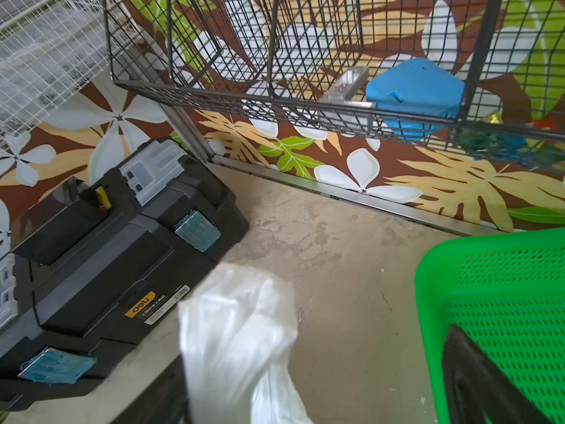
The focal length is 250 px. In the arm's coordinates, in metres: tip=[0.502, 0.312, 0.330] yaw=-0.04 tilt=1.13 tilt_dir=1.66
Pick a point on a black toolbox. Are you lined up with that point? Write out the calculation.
Black toolbox: at (117, 245)
Going straight down, the gripper lands at: (364, 393)
Gap right in the picture ≈ -0.316 m
Gap up in the picture ≈ 0.153 m
Picture right, in the arm's axes = (cos(yaw), sin(yaw)) = (cos(-0.04), sin(-0.04)) = (0.999, -0.040)
Picture up, in the arm's axes = (-sin(yaw), cos(yaw)) = (0.040, 0.999)
Move = gap right · picture right + gap up · picture up = -0.316 · (0.999, -0.040) + 0.153 · (0.040, 0.999) = (-0.310, 0.165) m
Goal = tip + move = (0.502, 0.312) + (-0.310, 0.165) = (0.192, 0.477) m
Distance to move = √((-0.310)² + 0.165²) = 0.351 m
Lined up (within 0.02 m)? 0.351 ≥ 0.02, so no
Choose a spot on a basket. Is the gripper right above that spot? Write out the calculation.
Basket: at (554, 297)
Going straight down, the gripper lands at: (364, 393)
Gap right in the picture ≈ 0.264 m
Gap up in the picture ≈ 0.099 m
Picture right, in the arm's axes = (cos(yaw), sin(yaw)) = (cos(-0.04), sin(-0.04)) = (0.999, -0.040)
Picture up, in the arm's axes = (-sin(yaw), cos(yaw)) = (0.040, 0.999)
Move = gap right · picture right + gap up · picture up = 0.264 · (0.999, -0.040) + 0.099 · (0.040, 0.999) = (0.268, 0.088) m
Goal = tip + move = (0.502, 0.312) + (0.268, 0.088) = (0.770, 0.400) m
Distance to move = √(0.268² + 0.088²) = 0.282 m
Lined up (within 0.02 m)? 0.282 ≥ 0.02, so no
